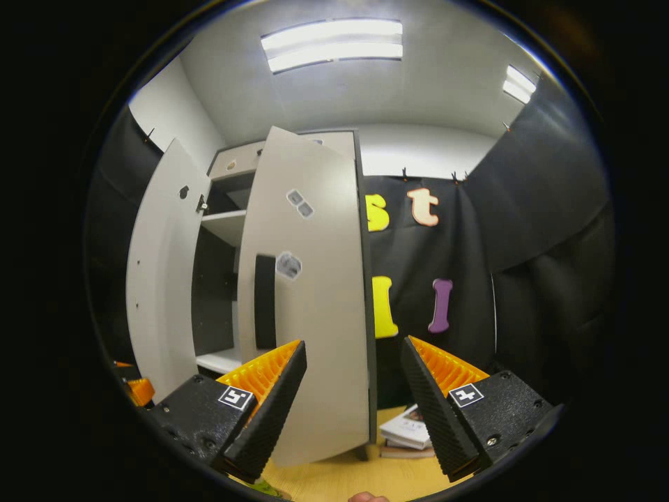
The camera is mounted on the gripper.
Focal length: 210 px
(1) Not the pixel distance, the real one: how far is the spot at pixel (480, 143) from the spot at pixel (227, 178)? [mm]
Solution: approx. 2014 millimeters
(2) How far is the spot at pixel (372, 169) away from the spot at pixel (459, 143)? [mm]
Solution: approx. 935 millimeters
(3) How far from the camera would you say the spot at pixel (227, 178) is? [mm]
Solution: approx. 590 millimeters
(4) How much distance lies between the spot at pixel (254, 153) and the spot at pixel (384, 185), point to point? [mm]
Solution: approx. 701 millimeters
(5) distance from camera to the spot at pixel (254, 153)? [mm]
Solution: approx. 592 millimeters
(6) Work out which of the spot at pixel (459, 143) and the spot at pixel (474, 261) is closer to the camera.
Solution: the spot at pixel (474, 261)
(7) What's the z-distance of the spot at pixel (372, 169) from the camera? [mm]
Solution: approx. 1171 millimeters
